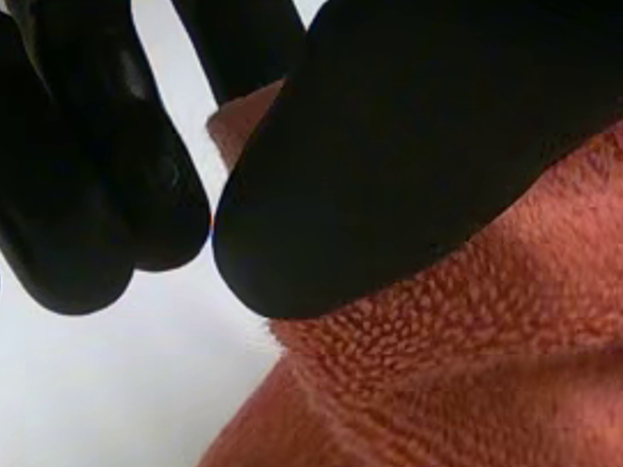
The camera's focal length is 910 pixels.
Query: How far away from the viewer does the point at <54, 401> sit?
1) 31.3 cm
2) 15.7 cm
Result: 1
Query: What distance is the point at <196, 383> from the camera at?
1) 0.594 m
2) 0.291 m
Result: 2
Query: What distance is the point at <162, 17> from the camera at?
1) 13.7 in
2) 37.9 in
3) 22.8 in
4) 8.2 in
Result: 3
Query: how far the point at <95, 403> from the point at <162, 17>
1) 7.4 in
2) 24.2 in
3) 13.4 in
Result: 3
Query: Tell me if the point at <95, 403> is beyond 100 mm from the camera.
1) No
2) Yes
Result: 2
